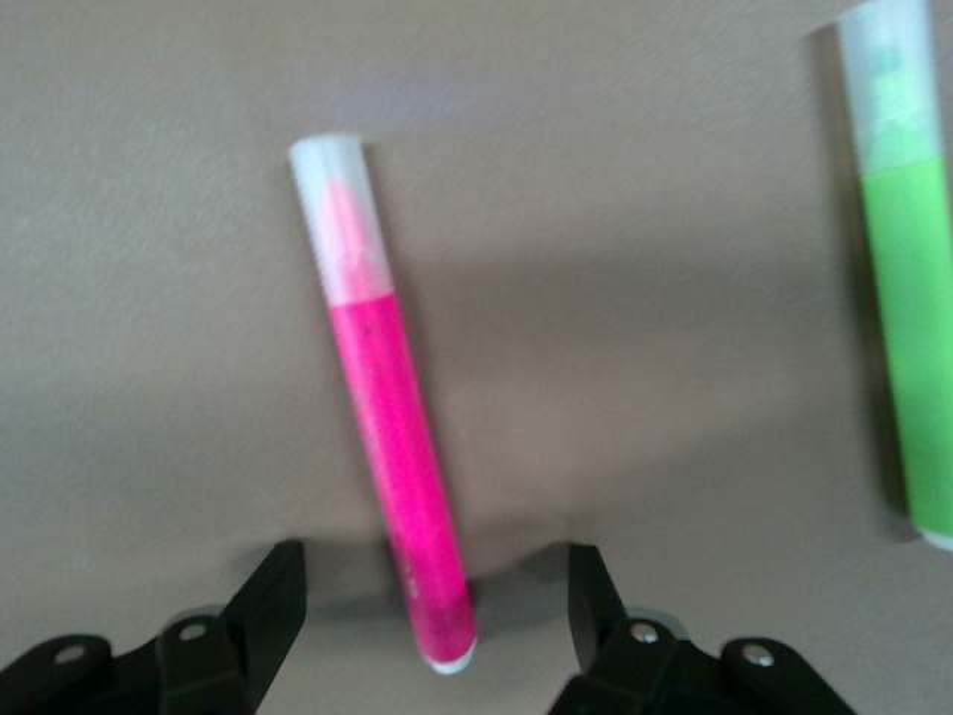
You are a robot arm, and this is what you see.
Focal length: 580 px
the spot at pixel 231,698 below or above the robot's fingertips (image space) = below
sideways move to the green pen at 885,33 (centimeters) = 9.8 to the right
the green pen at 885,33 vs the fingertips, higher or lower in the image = higher
